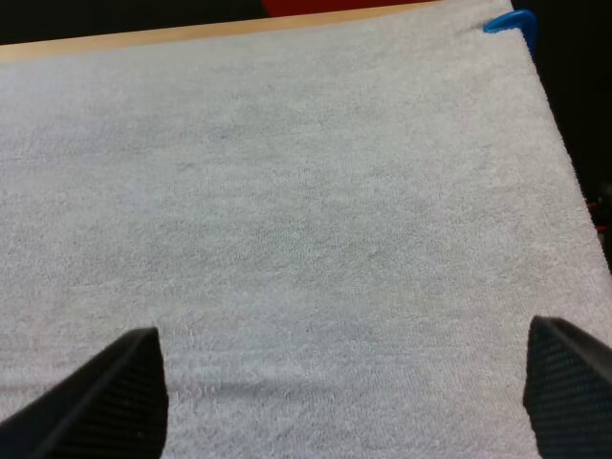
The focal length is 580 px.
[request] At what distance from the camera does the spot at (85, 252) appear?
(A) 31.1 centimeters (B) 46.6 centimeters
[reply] B
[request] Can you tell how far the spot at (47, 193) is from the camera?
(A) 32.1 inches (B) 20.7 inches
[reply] B
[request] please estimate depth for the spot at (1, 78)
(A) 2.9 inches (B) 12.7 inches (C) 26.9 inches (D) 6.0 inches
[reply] C
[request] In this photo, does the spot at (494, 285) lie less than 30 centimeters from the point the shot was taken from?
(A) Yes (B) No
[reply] B
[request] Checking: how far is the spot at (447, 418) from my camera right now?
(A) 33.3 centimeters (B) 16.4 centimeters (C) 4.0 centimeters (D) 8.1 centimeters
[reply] A
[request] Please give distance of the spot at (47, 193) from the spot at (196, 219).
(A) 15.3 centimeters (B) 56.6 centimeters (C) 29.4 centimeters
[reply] A
